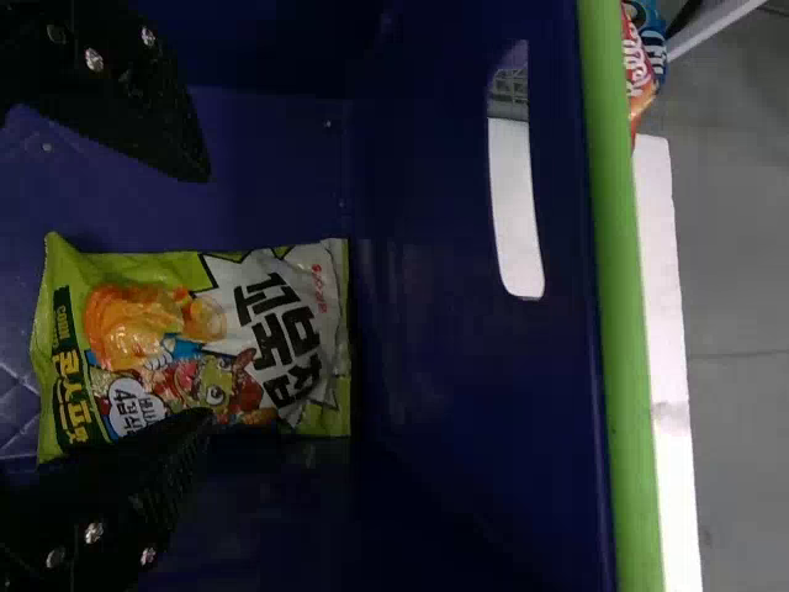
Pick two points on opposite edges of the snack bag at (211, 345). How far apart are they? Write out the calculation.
Actual size ≈ 23.3 cm
Opposite edges: (31, 348), (346, 343)
Size in pixels = √((346 − 31)² + (348 − 343)²) = 315 px
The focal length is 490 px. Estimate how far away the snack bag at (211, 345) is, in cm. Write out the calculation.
Depth = focal length × actual size ÷ size in pixels = 490 × 23.3 ÷ 315 = 36.2 cm
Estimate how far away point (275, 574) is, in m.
0.206
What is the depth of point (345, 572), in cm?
20.7
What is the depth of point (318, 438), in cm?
40.8
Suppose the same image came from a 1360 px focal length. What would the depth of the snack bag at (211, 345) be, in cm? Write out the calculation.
Depth = focal length × actual size ÷ size in pixels = 1360 × 23.3 ÷ 315 = 100.6 cm
